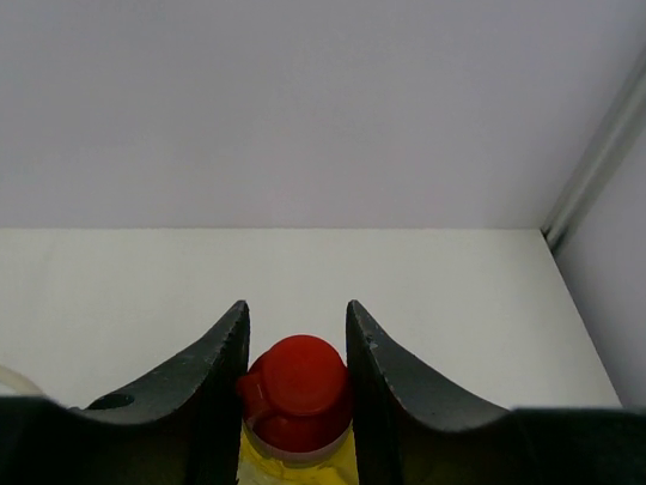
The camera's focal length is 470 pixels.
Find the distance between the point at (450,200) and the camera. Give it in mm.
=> Roughly 659 mm from the viewpoint.
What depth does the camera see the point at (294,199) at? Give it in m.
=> Its depth is about 0.64 m.
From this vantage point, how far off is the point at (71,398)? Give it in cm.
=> Roughly 50 cm.
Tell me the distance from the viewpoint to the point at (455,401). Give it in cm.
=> Roughly 8 cm from the viewpoint.
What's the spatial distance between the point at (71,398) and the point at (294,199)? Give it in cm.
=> approx 36 cm
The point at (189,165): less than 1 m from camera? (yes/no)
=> yes
